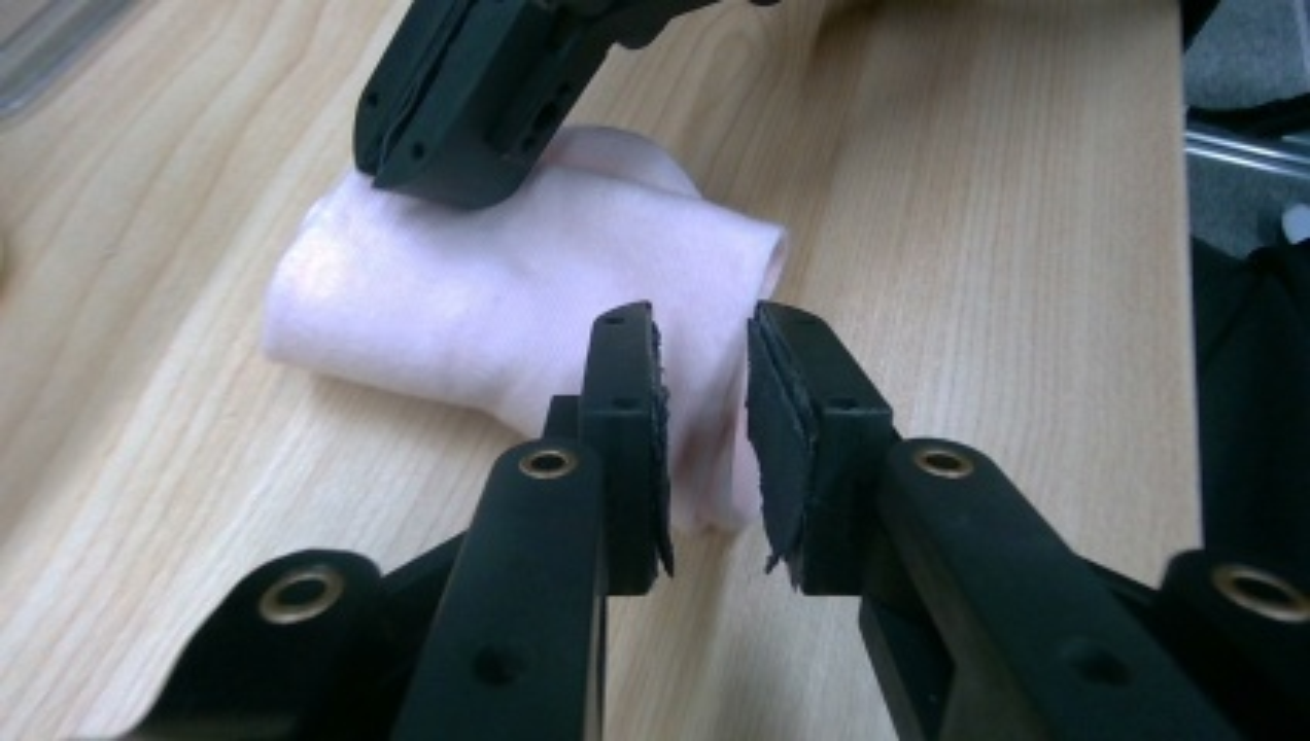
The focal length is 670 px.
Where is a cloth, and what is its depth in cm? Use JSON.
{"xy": [440, 301], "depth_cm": 11.6}
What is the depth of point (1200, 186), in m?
0.944
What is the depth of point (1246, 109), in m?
0.975
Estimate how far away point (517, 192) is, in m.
0.121
